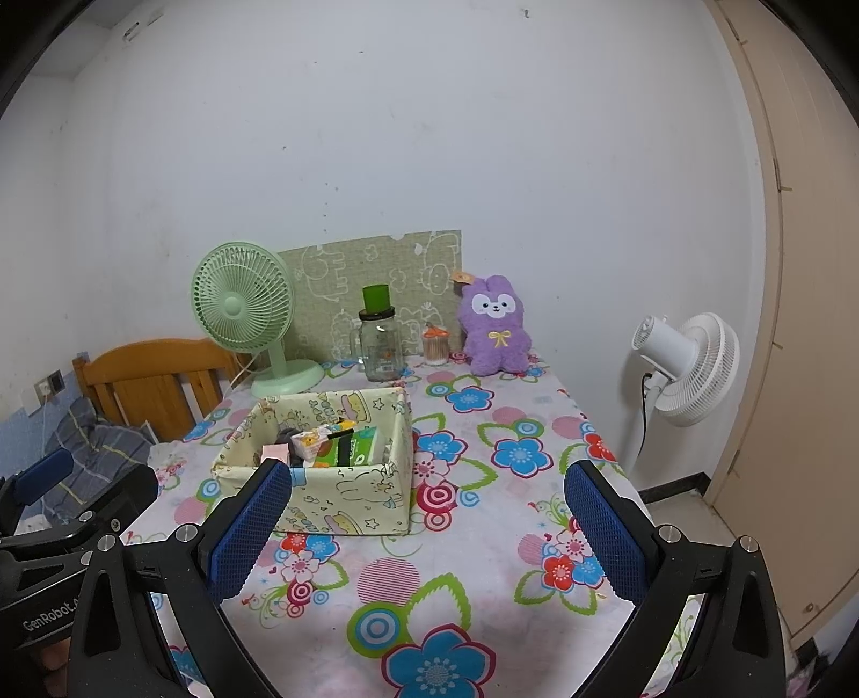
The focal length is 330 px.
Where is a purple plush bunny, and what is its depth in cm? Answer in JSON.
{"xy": [490, 313], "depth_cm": 64.7}
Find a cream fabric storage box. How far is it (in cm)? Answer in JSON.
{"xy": [356, 500], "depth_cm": 28.3}
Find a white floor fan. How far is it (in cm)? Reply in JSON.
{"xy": [696, 357], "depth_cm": 57.0}
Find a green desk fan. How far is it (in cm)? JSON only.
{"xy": [240, 286], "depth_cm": 50.3}
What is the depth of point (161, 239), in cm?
65.2
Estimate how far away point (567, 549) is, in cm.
26.7
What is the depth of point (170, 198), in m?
0.61
